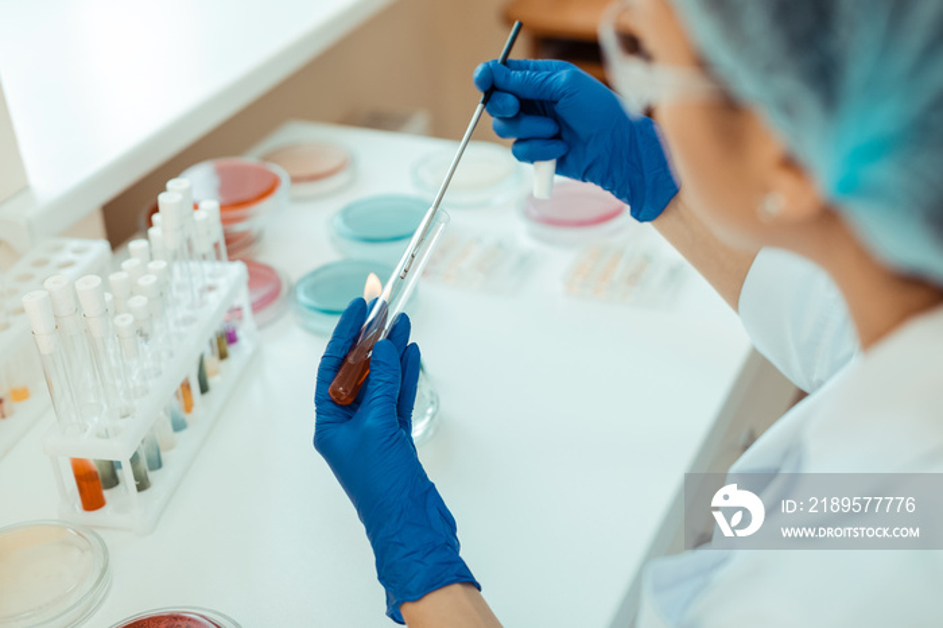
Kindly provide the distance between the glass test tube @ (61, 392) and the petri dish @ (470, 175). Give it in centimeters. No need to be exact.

53 centimeters

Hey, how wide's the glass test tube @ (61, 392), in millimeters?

14 millimeters

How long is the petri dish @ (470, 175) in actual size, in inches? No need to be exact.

4 inches

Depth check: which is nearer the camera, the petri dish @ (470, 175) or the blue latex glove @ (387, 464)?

the blue latex glove

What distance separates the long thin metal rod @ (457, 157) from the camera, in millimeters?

964 millimeters

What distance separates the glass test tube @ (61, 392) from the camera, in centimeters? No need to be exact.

91 centimeters

